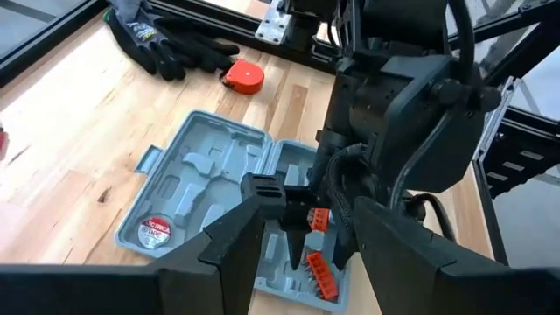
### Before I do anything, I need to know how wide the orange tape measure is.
Best guess: 0.060 meters.

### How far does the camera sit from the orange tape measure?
It's roughly 0.470 meters from the lens.

